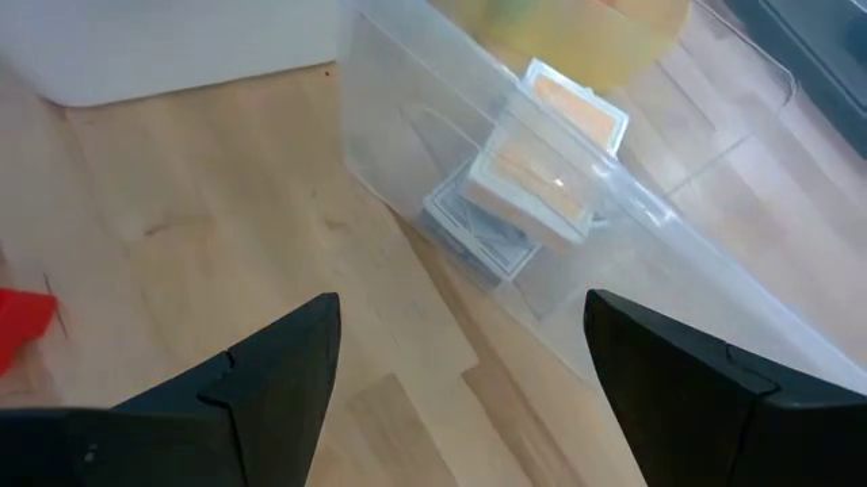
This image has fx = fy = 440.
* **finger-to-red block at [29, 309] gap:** 0.20 m
